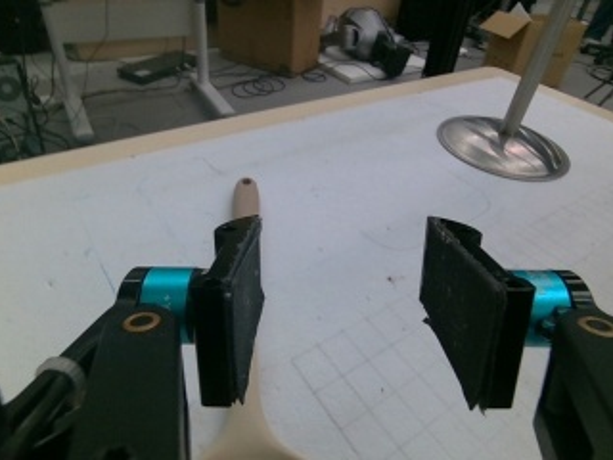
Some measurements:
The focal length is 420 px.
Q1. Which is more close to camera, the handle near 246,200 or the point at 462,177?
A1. The handle near 246,200 is nearer.

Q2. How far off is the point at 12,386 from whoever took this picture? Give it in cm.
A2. The depth is 20.9 cm.

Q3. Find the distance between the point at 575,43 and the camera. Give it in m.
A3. Roughly 2.561 m.

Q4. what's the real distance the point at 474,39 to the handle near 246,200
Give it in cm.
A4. Approximately 358.4 cm.

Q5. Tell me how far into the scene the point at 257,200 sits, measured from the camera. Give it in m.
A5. 0.340 m.

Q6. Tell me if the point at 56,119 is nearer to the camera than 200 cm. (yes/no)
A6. Yes

